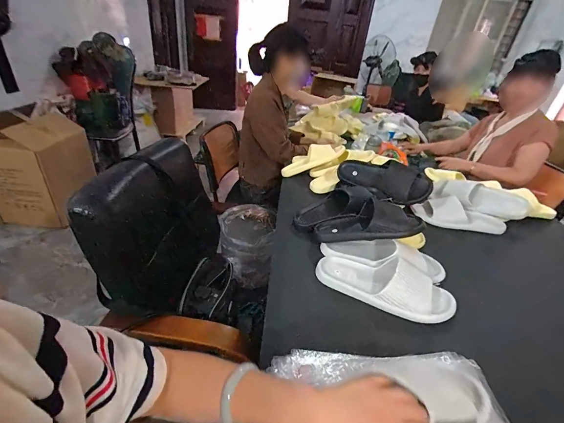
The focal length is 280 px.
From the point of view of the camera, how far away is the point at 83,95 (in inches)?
82.68

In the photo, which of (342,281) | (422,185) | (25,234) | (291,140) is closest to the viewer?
(342,281)

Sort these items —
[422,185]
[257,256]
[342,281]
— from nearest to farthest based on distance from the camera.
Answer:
[342,281], [422,185], [257,256]

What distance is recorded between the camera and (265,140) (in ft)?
4.809

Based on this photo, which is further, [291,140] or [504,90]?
[504,90]

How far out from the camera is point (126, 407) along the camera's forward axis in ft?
0.925

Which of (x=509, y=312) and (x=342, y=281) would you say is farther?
(x=509, y=312)

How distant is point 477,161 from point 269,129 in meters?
1.156

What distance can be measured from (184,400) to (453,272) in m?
0.908

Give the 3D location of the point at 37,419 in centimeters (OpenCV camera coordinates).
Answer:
(-16.5, 14.1, 18.9)

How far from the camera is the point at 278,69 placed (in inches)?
56.61

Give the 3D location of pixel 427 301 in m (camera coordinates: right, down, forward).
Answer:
(0.286, 0.176, 0.551)

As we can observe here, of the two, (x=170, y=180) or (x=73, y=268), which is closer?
(x=170, y=180)

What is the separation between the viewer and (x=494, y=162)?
1.524 meters

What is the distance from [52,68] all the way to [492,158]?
105.28 inches

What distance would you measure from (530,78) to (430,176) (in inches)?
40.07

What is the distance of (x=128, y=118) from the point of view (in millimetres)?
2434

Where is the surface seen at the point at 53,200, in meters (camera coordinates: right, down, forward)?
(-1.491, -0.068, 1.824)

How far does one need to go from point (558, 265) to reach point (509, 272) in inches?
6.32

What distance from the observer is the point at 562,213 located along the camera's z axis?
1.488 m

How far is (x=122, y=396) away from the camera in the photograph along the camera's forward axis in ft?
0.917

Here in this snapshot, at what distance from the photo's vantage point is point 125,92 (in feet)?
7.219

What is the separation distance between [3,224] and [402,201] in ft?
7.692
